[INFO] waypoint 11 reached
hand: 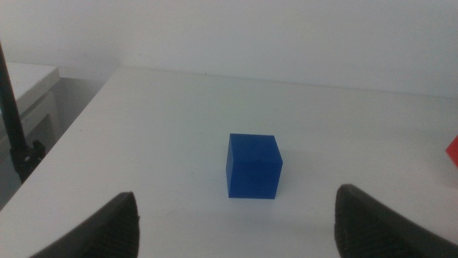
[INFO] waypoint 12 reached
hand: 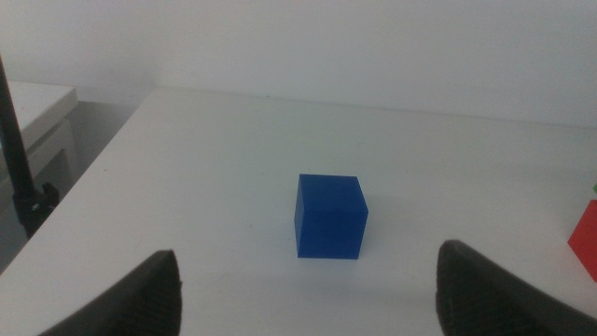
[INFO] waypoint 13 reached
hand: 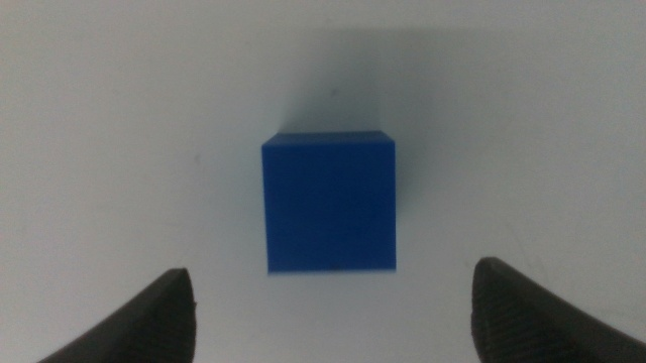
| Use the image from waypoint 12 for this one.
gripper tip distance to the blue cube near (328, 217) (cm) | 20.0 |
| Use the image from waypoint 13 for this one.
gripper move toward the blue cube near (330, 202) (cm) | left 0.2 / up 0.1 / forward 5.5 |
